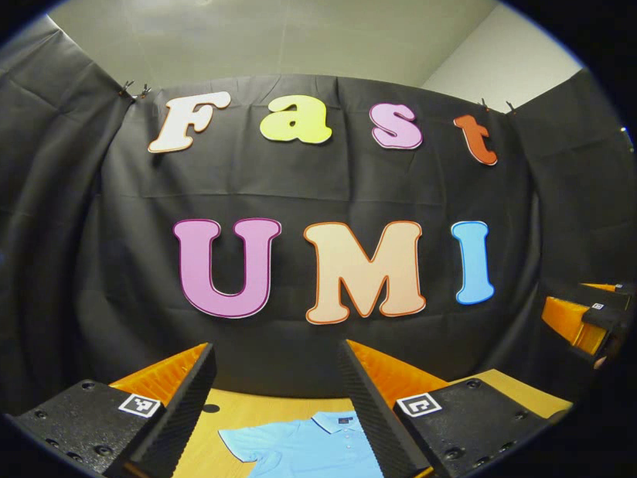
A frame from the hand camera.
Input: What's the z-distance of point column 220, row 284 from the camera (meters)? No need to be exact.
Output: 0.59 meters.
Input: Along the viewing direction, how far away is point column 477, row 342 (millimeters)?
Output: 625 millimeters.
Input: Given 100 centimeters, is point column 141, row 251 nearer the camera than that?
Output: Yep.
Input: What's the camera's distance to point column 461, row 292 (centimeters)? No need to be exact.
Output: 63 centimeters.
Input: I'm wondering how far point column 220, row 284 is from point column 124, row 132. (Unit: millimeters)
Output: 877 millimeters.
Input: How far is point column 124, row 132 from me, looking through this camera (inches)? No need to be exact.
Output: 28 inches.
